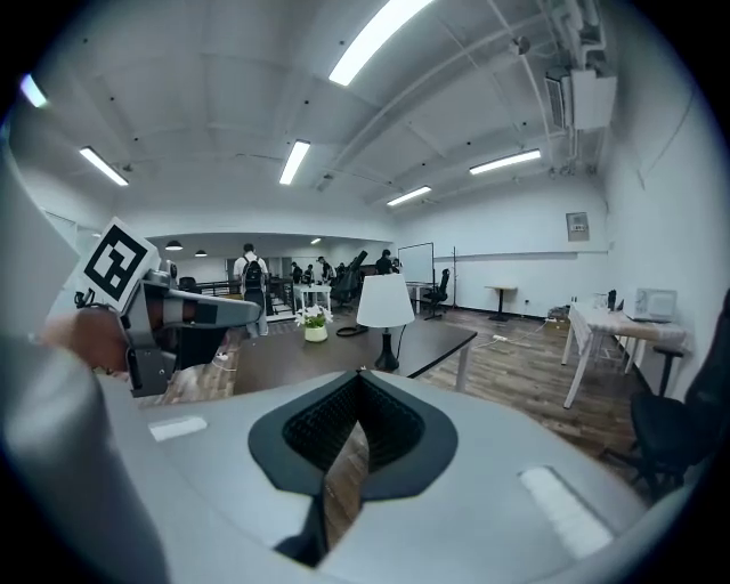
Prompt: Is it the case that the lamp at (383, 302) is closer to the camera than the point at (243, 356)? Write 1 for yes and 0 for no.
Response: 1

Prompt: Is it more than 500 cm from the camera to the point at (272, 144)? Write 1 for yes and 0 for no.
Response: 0

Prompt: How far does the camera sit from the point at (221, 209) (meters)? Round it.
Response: roughly 2.99 m

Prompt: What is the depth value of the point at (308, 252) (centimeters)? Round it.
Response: roughly 506 cm

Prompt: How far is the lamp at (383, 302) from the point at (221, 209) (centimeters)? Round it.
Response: roughly 440 cm

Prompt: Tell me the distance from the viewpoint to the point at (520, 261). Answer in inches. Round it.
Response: roughly 111 in

